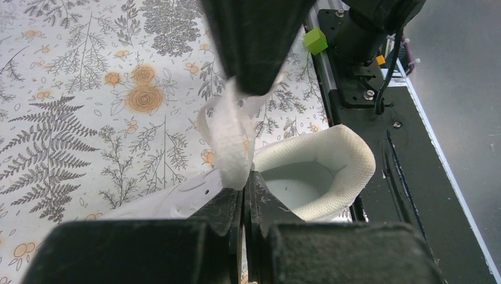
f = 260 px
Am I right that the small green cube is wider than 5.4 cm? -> Nope
